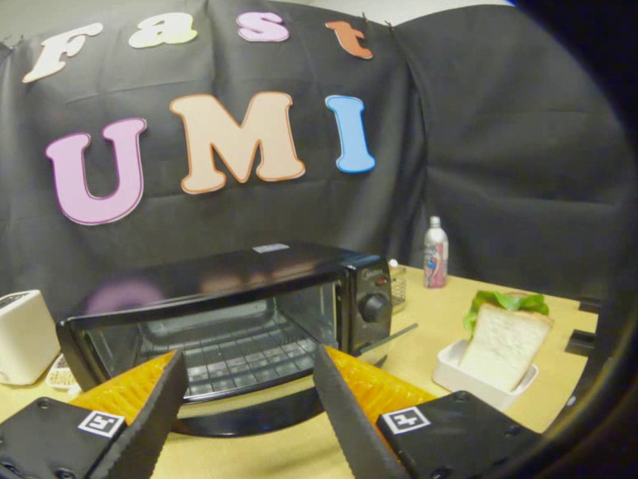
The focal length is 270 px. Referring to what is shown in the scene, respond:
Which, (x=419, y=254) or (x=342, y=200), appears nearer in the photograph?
(x=342, y=200)

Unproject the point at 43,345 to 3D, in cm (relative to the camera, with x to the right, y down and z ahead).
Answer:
(-50.0, 23.6, 26.5)

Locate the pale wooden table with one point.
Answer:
(251, 477)

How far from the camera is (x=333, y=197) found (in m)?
0.841

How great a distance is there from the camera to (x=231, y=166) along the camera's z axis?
2.199 ft

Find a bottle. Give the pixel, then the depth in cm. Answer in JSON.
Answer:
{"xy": [436, 252], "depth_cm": 65.0}

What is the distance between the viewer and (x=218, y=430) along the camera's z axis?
21.4 cm

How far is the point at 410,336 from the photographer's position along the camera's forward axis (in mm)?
433

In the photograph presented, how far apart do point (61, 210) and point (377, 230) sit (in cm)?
98.5

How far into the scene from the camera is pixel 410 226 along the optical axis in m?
1.026

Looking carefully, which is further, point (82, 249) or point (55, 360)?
point (82, 249)

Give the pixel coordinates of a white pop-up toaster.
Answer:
(11, 337)

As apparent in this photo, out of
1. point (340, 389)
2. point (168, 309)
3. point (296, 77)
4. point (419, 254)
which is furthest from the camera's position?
point (419, 254)

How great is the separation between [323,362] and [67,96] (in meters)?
0.926

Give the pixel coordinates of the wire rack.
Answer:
(237, 356)

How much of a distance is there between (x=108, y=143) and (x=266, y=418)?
2.502 ft

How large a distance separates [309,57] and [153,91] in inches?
21.62

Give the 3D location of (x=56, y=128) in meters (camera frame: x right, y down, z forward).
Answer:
(-0.681, -0.374, 0.411)

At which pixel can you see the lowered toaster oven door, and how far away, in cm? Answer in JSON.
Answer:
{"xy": [251, 411], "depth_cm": 24.2}

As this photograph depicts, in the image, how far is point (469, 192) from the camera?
0.905 meters

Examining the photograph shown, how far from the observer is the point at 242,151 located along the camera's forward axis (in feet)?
2.234

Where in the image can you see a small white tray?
[478,382]

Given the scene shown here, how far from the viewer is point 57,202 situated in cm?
45.0
